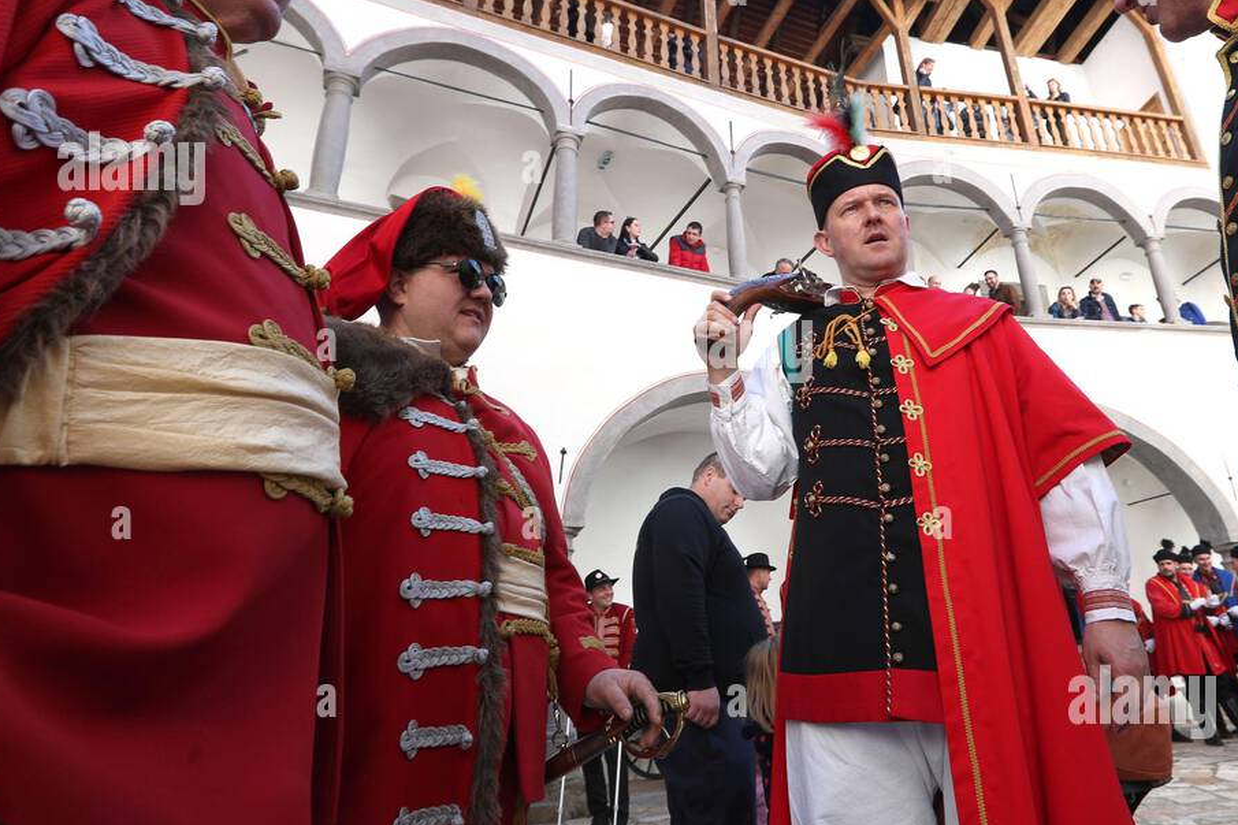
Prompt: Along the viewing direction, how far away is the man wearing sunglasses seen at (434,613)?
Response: about 1.5 meters

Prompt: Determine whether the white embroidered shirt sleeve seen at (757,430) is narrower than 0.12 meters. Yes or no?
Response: no

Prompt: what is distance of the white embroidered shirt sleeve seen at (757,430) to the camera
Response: about 1.9 meters

